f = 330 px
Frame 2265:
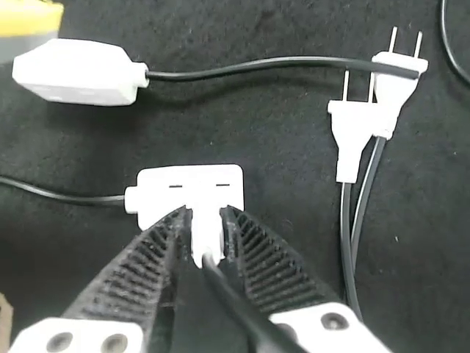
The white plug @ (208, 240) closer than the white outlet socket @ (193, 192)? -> Yes.
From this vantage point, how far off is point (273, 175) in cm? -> The depth of point (273, 175) is 16.7 centimeters.
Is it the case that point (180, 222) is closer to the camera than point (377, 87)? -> Yes.
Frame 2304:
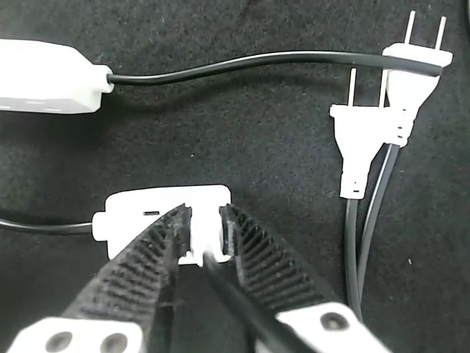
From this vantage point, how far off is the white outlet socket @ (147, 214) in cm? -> Seen from the camera, the white outlet socket @ (147, 214) lies at a depth of 13.5 centimeters.
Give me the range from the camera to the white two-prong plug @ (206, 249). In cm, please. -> The range from the camera to the white two-prong plug @ (206, 249) is 12.3 centimeters.
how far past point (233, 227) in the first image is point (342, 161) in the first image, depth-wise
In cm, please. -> Along the viewing axis, point (342, 161) in the first image lies beyond point (233, 227) in the first image by 4.0 centimeters.
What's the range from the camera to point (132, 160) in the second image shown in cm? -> Point (132, 160) in the second image shown is at a depth of 14.5 centimeters.
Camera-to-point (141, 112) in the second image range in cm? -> The depth of point (141, 112) in the second image is 14.4 centimeters.
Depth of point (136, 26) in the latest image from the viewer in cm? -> From the lens, point (136, 26) in the latest image is about 14.2 centimeters away.
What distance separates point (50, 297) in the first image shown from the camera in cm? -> Relative to the camera, point (50, 297) in the first image shown sits at a depth of 16.9 centimeters.
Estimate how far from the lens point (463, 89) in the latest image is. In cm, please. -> Measured from the camera, point (463, 89) in the latest image is 13.7 centimeters away.
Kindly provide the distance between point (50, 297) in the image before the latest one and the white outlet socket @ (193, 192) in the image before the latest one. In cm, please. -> The actual distance between point (50, 297) in the image before the latest one and the white outlet socket @ (193, 192) in the image before the latest one is close to 9.3 centimeters.
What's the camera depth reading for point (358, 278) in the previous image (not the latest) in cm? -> Seen from the camera, point (358, 278) in the previous image (not the latest) lies at a depth of 16.3 centimeters.
